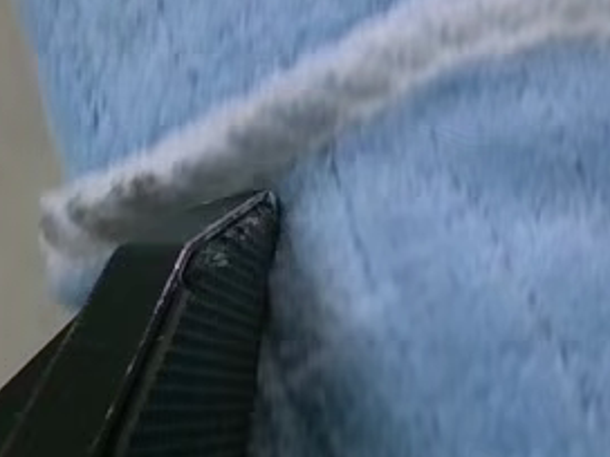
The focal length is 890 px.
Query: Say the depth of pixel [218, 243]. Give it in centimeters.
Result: 8.6 cm
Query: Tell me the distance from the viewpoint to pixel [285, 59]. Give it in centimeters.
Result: 11.4 cm
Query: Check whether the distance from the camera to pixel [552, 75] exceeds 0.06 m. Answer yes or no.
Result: yes
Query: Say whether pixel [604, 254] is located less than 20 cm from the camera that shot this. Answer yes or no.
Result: yes
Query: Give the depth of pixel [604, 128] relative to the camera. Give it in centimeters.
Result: 9.2 cm
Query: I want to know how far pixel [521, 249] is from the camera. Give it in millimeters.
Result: 88 mm
